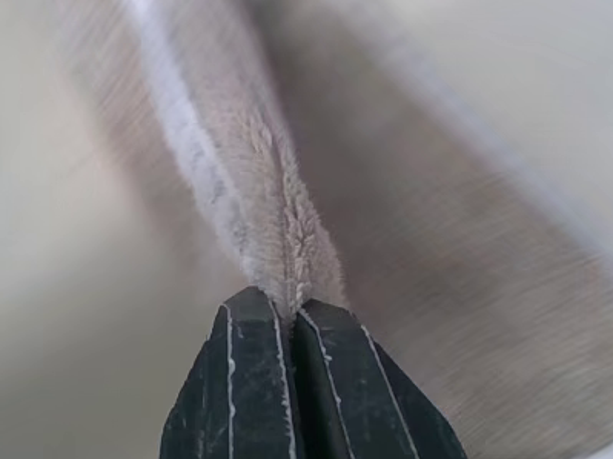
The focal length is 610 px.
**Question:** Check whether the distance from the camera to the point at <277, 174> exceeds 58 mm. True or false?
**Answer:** True.

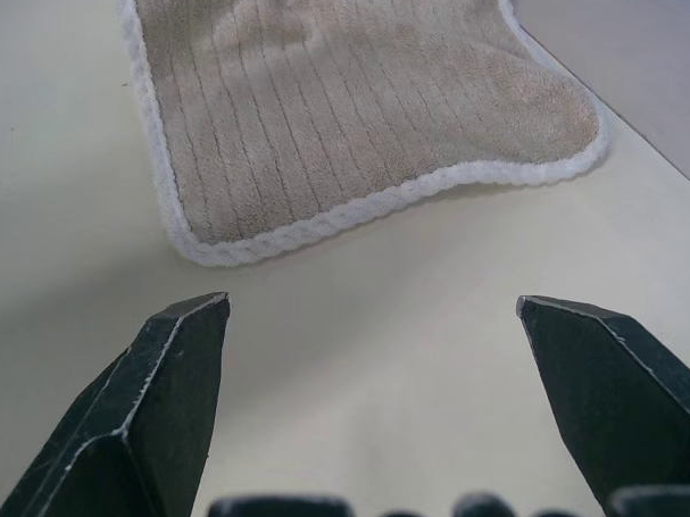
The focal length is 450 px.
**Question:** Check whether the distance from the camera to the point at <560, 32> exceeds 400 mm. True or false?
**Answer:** False.

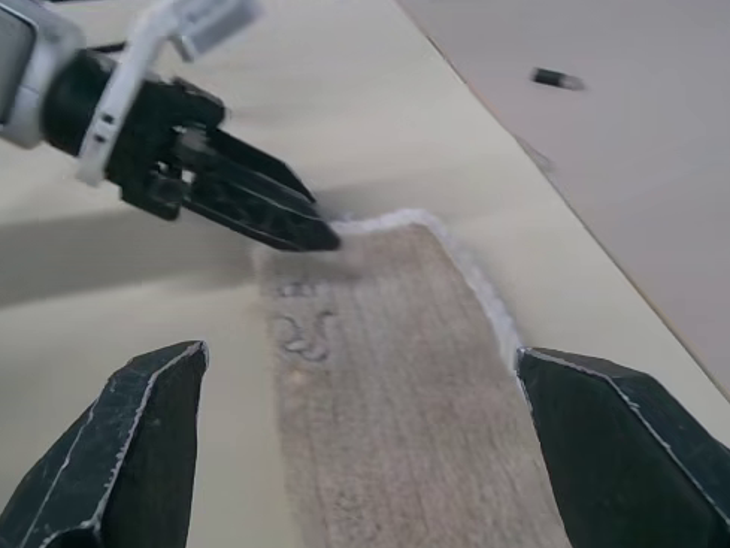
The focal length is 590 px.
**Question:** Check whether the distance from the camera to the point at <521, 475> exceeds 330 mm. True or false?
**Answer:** False.

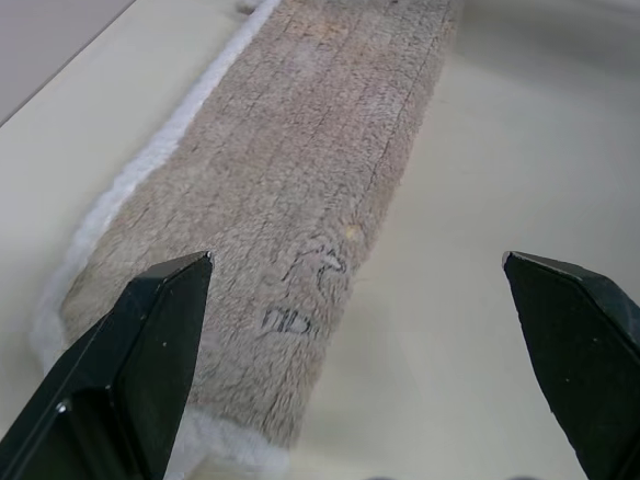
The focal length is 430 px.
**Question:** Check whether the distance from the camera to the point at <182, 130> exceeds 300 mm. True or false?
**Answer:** False.

